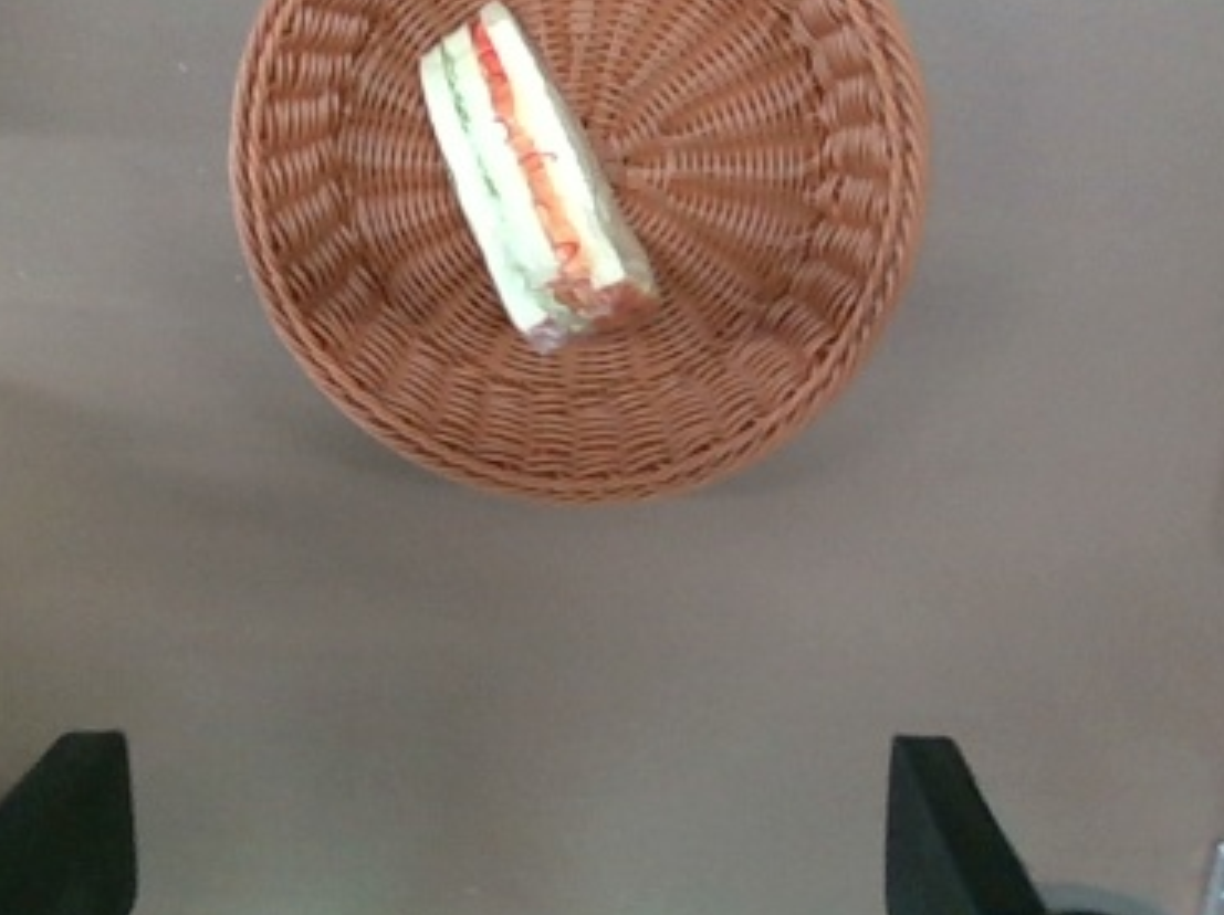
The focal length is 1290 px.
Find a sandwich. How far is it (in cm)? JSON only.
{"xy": [532, 177], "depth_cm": 50.0}
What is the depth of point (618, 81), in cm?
57.3
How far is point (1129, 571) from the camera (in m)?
0.644
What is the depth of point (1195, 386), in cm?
61.8
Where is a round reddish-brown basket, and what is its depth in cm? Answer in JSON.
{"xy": [757, 94], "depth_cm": 57.4}
